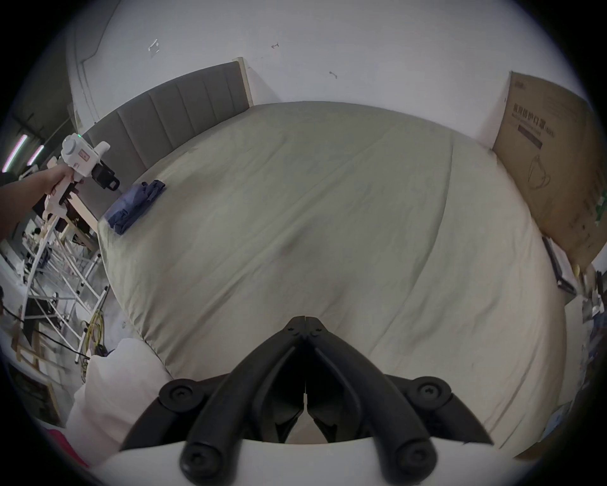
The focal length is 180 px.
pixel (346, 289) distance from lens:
200 mm.
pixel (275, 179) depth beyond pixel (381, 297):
152 mm.
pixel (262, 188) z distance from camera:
329 mm.
